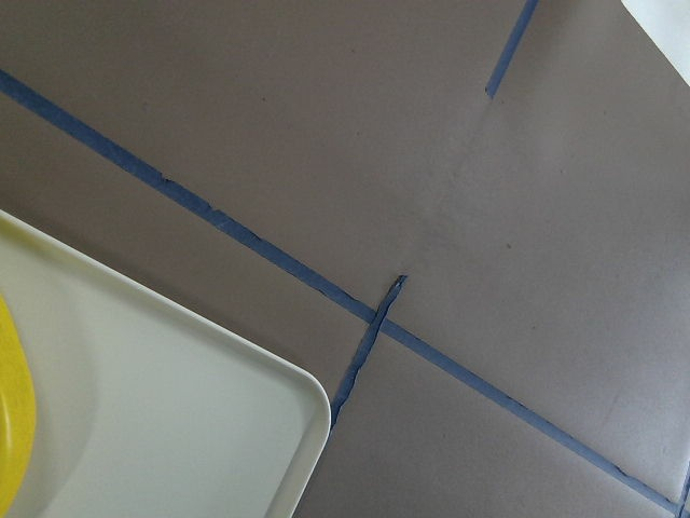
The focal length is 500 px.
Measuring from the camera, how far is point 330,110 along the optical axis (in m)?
0.34

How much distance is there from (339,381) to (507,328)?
0.15m

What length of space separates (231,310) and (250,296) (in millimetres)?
15

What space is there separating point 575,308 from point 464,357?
12.9cm

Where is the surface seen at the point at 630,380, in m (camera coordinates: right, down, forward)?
(0.267, 0.111, 0.470)

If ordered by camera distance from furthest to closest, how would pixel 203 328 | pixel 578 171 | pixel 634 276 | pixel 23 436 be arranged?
pixel 634 276 > pixel 578 171 > pixel 203 328 > pixel 23 436

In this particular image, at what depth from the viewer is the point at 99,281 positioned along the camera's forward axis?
0.880 feet

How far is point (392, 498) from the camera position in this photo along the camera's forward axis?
0.35 meters

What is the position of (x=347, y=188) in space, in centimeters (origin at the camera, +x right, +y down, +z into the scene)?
(0.1, -5.0, 34.3)

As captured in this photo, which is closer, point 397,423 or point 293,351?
point 293,351

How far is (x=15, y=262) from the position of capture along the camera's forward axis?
253 mm

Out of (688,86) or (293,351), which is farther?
(688,86)

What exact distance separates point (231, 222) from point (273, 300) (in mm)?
55

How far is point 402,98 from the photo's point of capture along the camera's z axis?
36.6 centimetres

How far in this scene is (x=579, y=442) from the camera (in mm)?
436

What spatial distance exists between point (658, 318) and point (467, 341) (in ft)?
0.79

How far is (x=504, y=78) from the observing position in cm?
41.2

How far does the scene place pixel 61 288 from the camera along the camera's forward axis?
0.26m

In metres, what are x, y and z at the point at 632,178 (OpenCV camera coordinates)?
(0.277, -0.080, 0.483)

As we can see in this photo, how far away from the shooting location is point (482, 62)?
15.83 inches

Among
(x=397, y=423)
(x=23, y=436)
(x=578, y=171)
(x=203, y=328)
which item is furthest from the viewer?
(x=578, y=171)

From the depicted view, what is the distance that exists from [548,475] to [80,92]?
439mm

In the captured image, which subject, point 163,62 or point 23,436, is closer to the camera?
point 23,436
